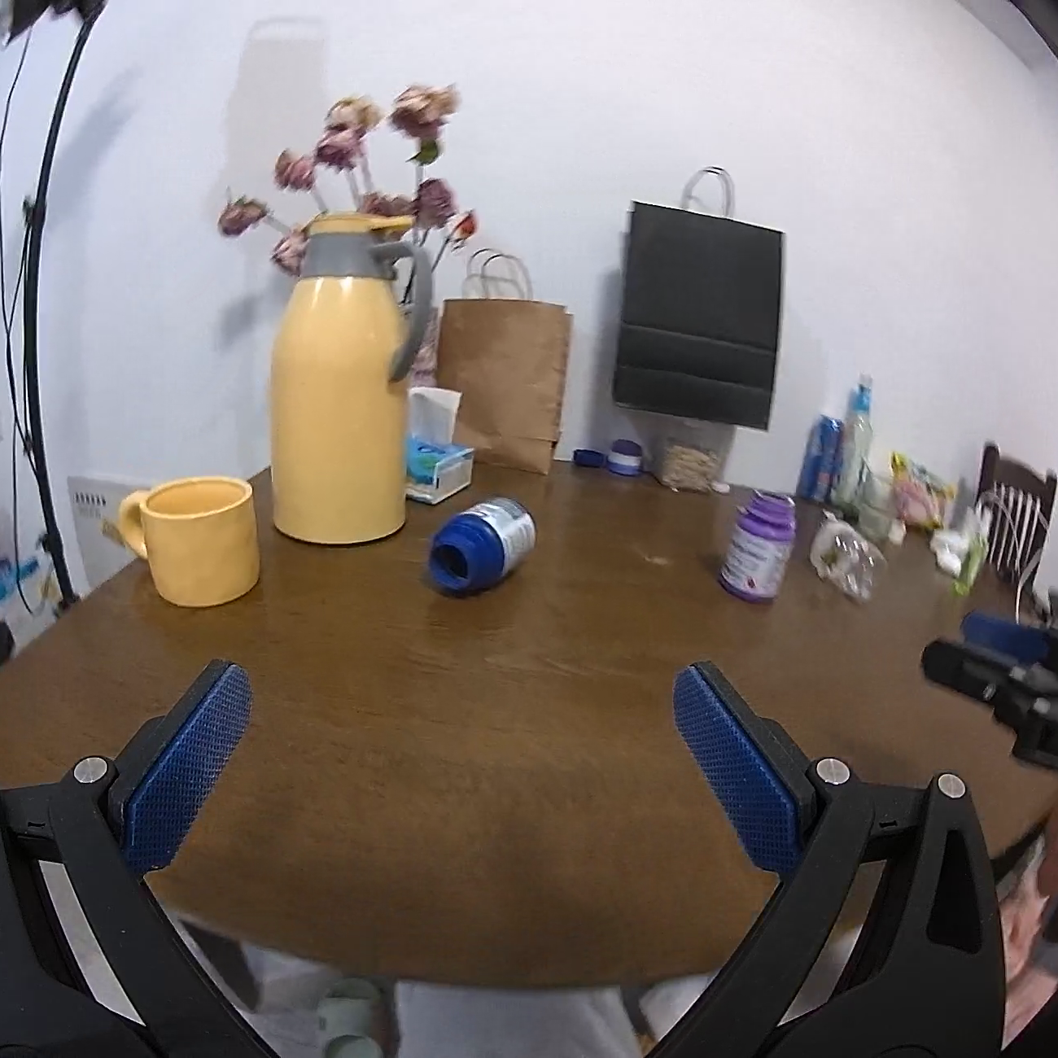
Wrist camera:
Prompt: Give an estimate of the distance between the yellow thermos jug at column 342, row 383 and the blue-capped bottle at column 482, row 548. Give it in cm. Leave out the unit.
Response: 18.3

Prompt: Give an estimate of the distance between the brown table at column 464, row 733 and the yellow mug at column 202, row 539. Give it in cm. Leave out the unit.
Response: 22.2

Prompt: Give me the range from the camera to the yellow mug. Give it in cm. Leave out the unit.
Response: 32.5

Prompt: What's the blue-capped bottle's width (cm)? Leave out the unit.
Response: 6.5

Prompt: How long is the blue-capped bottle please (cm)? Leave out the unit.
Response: 9.9

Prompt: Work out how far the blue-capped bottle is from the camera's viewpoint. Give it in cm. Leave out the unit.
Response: 38.2

